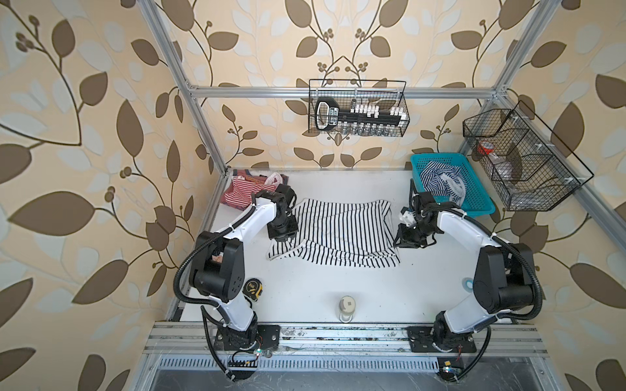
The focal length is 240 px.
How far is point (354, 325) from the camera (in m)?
0.782
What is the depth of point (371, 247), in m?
0.956
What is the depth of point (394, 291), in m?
0.858
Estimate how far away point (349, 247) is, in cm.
95.4
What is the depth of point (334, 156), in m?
1.212
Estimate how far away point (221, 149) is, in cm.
117.7
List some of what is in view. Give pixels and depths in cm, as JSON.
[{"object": "black tool set in basket", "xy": [392, 121], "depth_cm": 84.8}, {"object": "yellow black tape measure", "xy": [252, 288], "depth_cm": 82.8}, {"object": "small white jar", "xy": [347, 303], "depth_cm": 72.2}]
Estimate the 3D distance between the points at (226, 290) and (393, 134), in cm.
75.2
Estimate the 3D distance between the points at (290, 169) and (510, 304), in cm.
101.7
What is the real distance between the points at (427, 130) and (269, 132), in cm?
72.1
